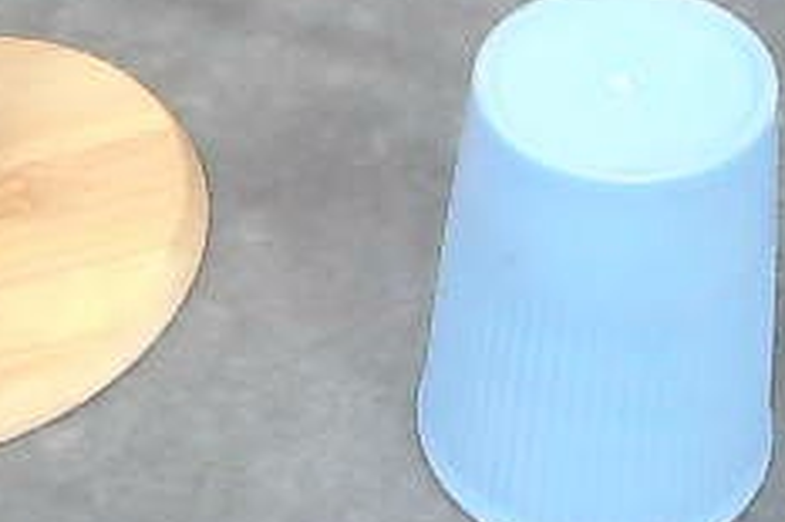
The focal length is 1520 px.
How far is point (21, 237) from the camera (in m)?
0.399
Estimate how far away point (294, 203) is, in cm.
41.9
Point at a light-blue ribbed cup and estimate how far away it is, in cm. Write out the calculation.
Position in the image: (594, 388)
Edge pixels: (440, 267), (773, 278)
Size in pixels = sqrt((773 - 440)^2 + (278 - 267)^2) = 333 px
Real size ≈ 6.7 cm
Distance from the camera = focal length * real size / size in pixels = 1520 * 6.7 / 333 = 30.6 cm
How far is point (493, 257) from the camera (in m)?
0.298
